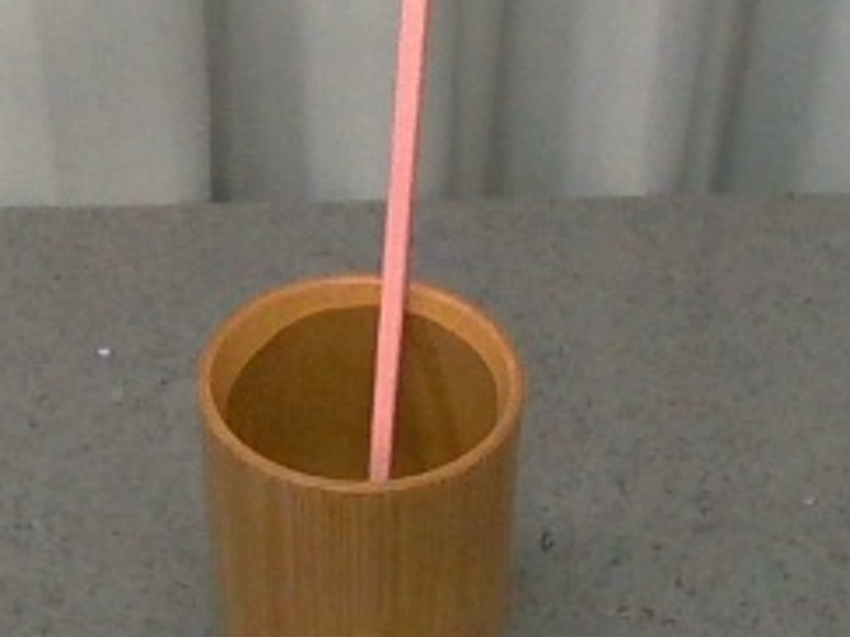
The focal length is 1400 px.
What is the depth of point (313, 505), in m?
0.313
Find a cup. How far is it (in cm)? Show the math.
Location: (358, 589)
Edges: (215, 551), (508, 551)
Size in pixels = 508 - 215 = 293 px
Physical size ≈ 7.2 cm
Depth = focal length × physical size / size in pixels = 1400 × 7.2 / 293 = 34.4 cm
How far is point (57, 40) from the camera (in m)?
0.598
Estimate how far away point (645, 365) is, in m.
0.544
